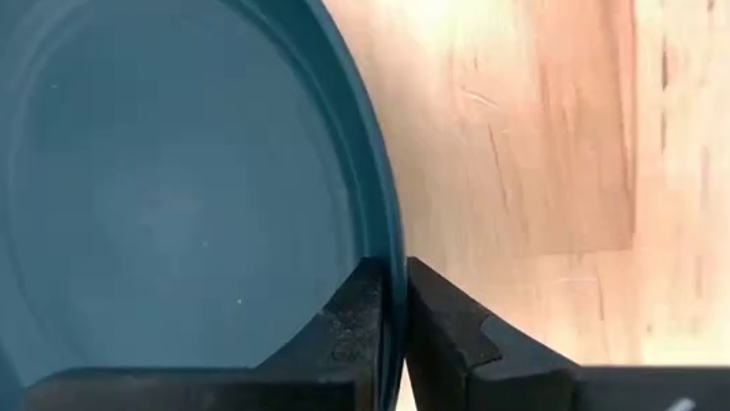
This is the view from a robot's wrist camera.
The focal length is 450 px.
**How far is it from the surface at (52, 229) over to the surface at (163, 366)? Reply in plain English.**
Looks like 2.4 inches.

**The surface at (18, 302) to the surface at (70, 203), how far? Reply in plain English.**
Around 1.8 inches, point to point.

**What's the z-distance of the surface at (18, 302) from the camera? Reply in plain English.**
Estimated at 6.2 inches.

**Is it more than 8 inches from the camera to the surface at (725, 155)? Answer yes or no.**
no

